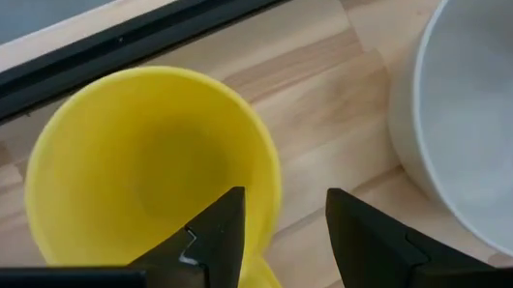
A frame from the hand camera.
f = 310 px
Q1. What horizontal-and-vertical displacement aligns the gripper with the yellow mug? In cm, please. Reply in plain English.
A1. The offset is 8.5 centimeters to the left and 3.2 centimeters down.

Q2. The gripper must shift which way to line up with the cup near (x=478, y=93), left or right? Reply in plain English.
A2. From what I can see, right.

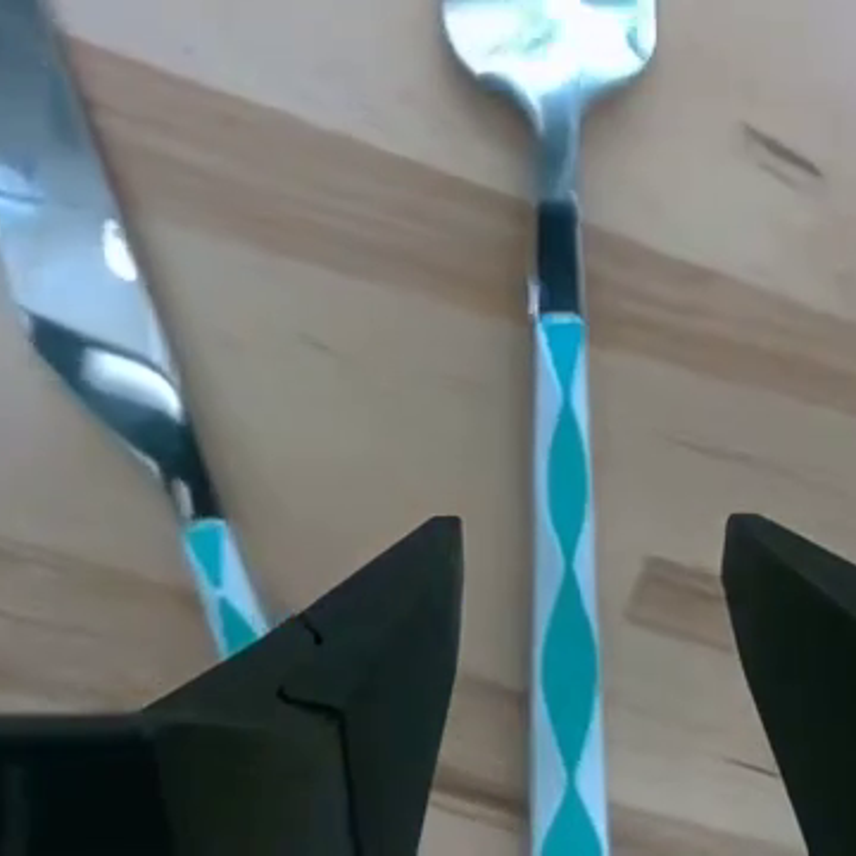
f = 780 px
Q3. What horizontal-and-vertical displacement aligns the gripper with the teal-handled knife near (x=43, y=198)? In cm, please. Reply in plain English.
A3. The offset is 8.1 centimeters to the left and 4.8 centimeters up.

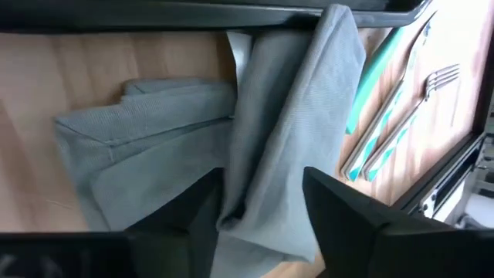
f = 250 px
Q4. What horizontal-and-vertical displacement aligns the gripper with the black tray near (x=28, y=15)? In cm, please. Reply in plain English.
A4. The offset is 7.0 centimeters to the left and 6.3 centimeters up.

